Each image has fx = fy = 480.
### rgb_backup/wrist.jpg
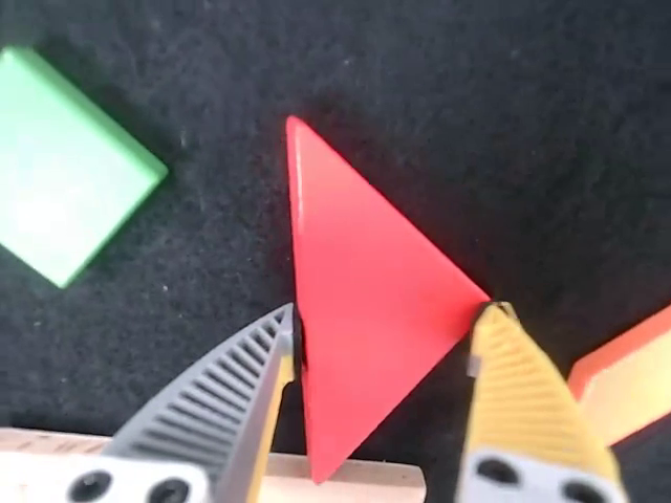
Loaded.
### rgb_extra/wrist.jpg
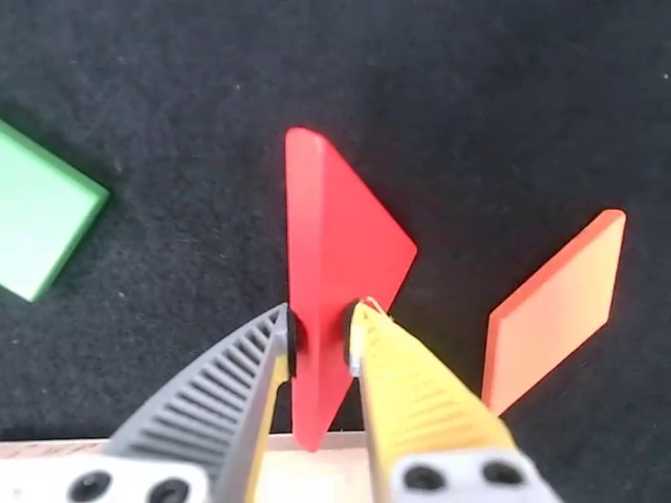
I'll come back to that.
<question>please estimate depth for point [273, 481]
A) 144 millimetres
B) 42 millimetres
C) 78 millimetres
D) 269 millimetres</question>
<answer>A)</answer>
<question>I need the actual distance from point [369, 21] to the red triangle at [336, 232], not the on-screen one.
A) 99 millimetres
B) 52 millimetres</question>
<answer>B)</answer>
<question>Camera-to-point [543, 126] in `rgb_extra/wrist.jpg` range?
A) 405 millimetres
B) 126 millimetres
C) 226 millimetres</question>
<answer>B)</answer>
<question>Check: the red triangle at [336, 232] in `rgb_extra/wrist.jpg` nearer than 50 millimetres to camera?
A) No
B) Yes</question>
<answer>A)</answer>
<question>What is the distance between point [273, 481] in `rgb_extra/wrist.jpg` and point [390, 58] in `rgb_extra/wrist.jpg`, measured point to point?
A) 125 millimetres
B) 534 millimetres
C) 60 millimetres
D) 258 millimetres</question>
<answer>A)</answer>
